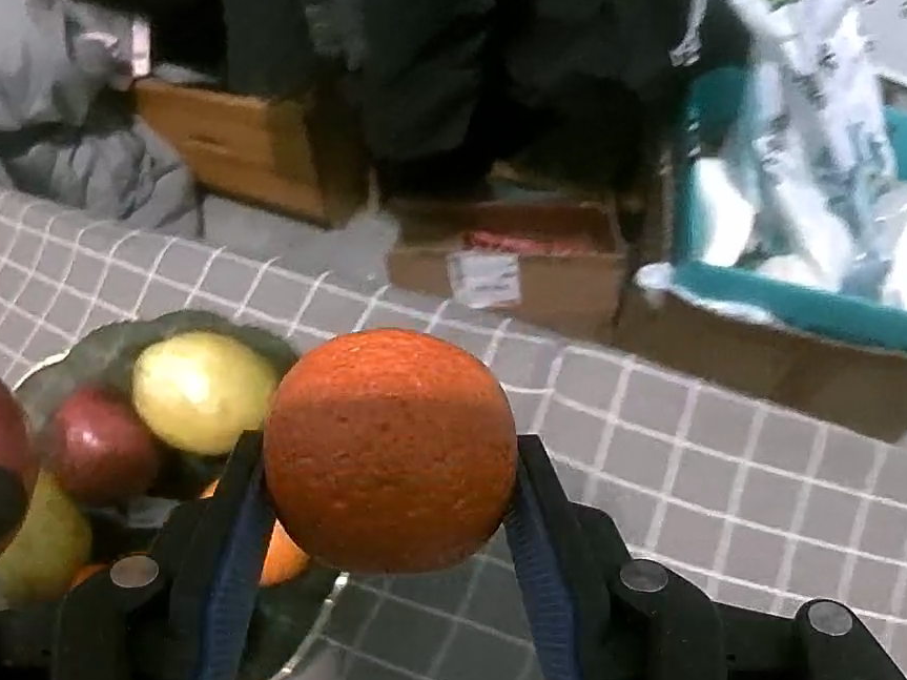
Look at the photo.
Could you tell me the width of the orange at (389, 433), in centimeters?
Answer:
4.1 cm
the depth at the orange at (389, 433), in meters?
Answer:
0.099 m
